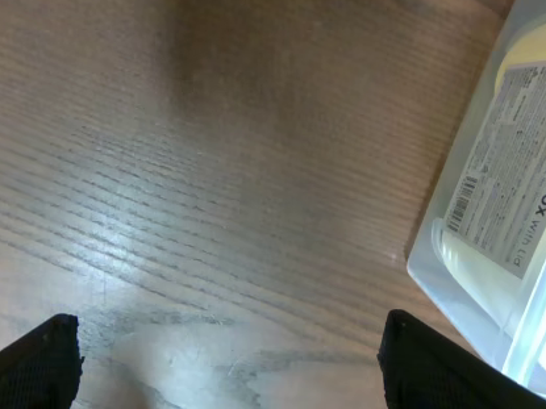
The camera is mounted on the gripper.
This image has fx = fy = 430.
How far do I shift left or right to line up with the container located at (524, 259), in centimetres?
10.5 cm right
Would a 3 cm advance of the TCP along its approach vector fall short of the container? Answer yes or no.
yes
